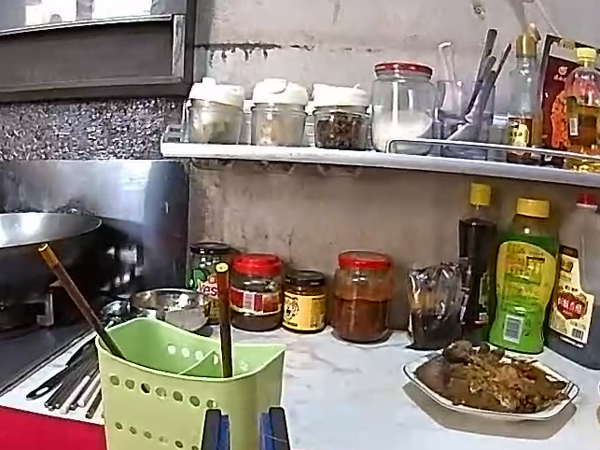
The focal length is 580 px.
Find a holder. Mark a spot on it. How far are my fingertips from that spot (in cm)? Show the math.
Where the fingertips would meet: pixel (245, 446), depth ≈ 12.9 cm
Holder: pixel (179, 406), depth ≈ 42.0 cm
Ahead = object depth - fingertip depth = 42.0 - 12.9 = 29.1 cm
Right of the fingertips ≈ -4.7 cm
Down from the fingertips ≈ 5.2 cm
Straight-line distance = sqrt(ahead^2 + right^2 + down^2) = sqrt(29.1^2 + (-4.7)^2 + 5.2^2) = 29.9 cm
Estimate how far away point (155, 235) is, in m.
0.989
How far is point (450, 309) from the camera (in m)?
0.847
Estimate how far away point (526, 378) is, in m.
0.652
